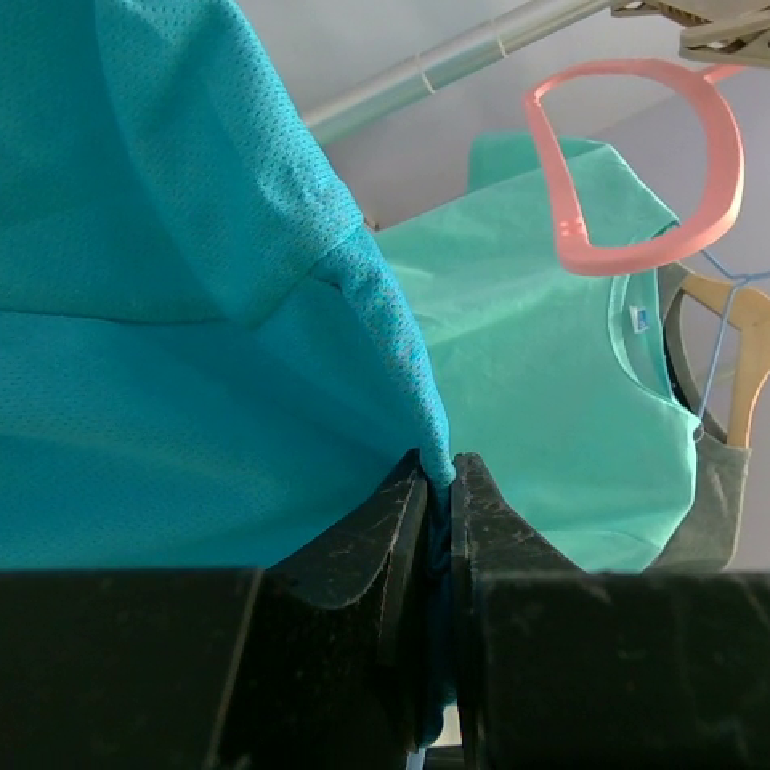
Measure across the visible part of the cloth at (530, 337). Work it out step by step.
Physical size ≈ 38.7 cm
Edge pixels: (419, 217), (688, 507)
Apparent size = √((688 − 419)² + (507 − 217)²) = 396 px
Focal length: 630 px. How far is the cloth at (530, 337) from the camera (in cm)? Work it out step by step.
Distance = focal length × physical size / apparent size = 630 × 38.7 / 396 = 61.6 cm
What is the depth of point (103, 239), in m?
0.150
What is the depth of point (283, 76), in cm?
68.9
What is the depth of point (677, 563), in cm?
60.9
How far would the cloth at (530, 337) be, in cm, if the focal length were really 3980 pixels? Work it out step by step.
Distance = focal length × physical size / apparent size = 3980 × 38.7 / 396 = 389.0 cm
